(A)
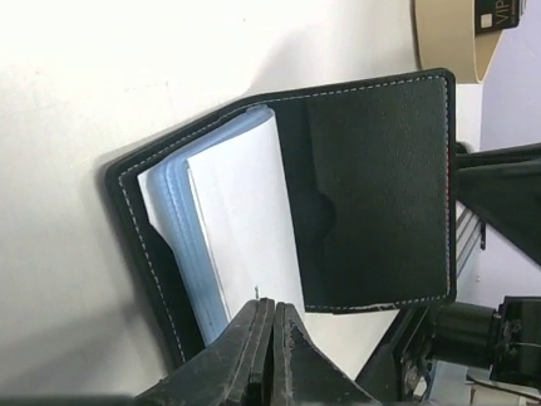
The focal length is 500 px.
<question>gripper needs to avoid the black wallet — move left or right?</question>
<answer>Left.</answer>
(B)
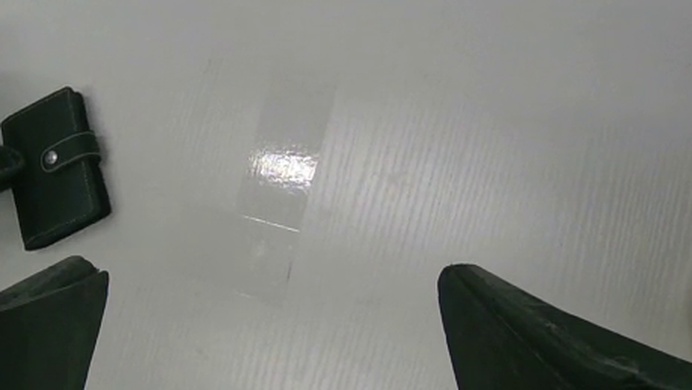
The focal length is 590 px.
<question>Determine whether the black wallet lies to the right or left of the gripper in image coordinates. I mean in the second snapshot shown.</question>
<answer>Left.</answer>
